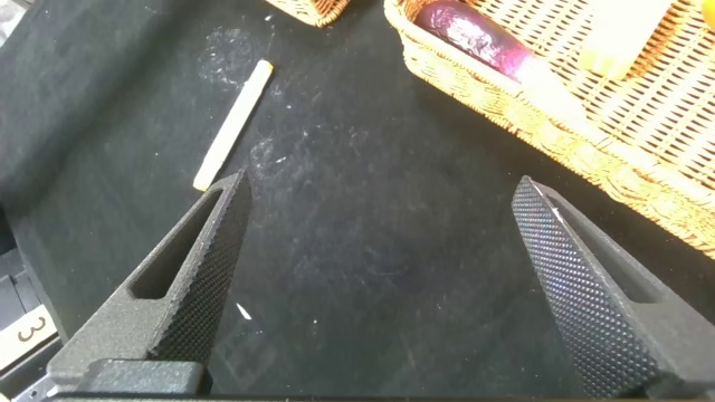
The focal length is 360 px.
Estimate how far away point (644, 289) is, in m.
0.08
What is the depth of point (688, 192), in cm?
18.2
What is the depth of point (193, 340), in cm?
8.4
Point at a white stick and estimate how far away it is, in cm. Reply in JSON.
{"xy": [254, 85], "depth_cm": 39.2}
